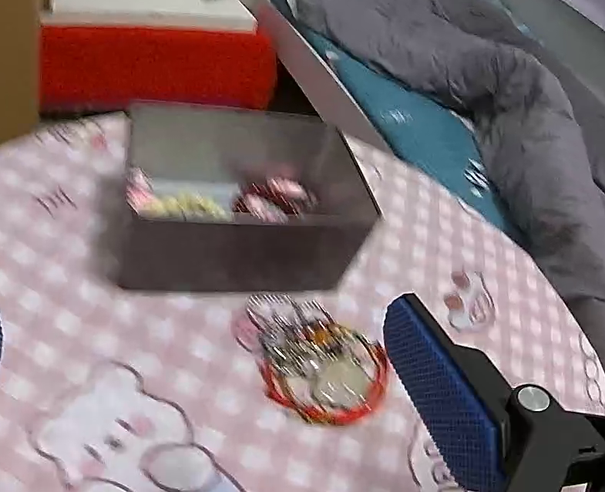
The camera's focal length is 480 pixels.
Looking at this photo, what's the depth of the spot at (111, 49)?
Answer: ~1.169 m
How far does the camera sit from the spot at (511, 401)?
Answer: ~0.078 m
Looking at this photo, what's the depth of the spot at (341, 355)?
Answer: ~0.283 m
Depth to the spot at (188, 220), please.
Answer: ~0.225 m
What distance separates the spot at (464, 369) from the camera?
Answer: ~0.089 m
